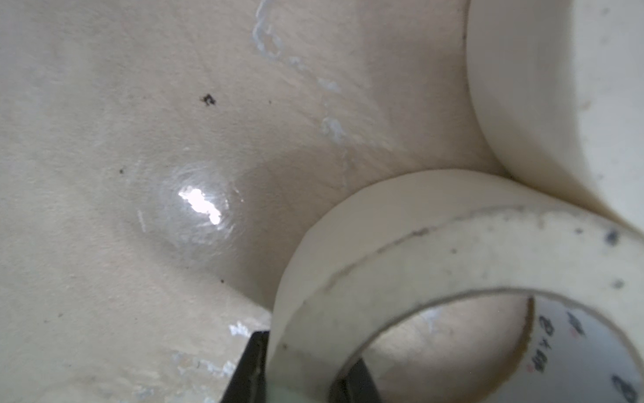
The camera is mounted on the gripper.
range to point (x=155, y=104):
81mm
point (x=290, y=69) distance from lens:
81mm
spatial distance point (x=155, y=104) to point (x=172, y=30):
20mm
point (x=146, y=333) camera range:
105mm
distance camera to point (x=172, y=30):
76mm
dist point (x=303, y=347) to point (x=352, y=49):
72mm
